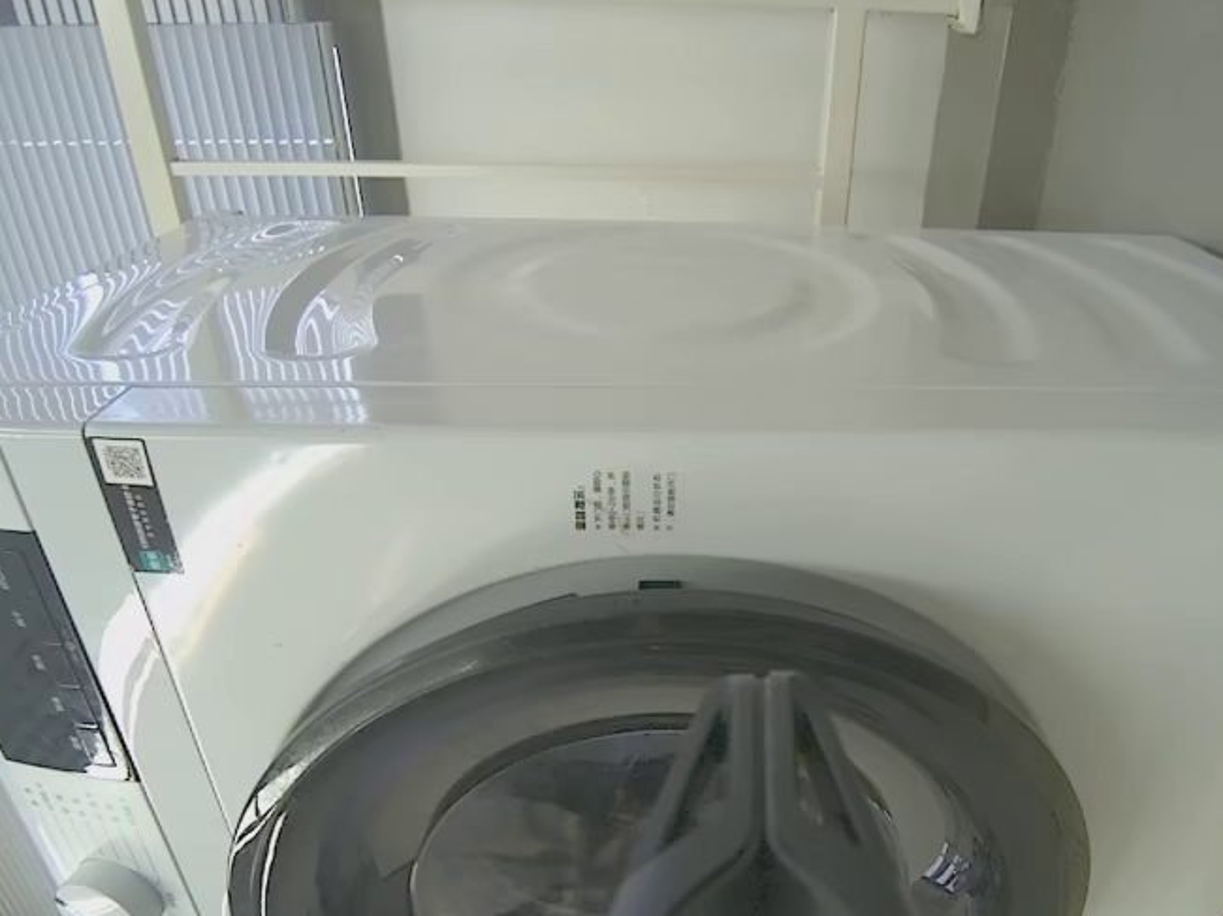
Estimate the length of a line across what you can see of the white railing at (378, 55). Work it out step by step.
Real span ≈ 79.2 cm
Edge pixels: (106, 55), (862, 55)
Span in the image = 862 − 106 = 756 px
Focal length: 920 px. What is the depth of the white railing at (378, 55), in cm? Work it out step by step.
Distance from the camera = focal length × real span ÷ span in the image = 920 × 79.2 ÷ 756 = 96.4 cm
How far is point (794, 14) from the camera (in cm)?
100.0
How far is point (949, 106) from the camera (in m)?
1.029
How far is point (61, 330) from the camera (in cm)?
45.4
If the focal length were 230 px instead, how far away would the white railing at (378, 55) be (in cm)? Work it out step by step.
Distance from the camera = focal length × real span ÷ span in the image = 230 × 79.2 ÷ 756 = 24.1 cm
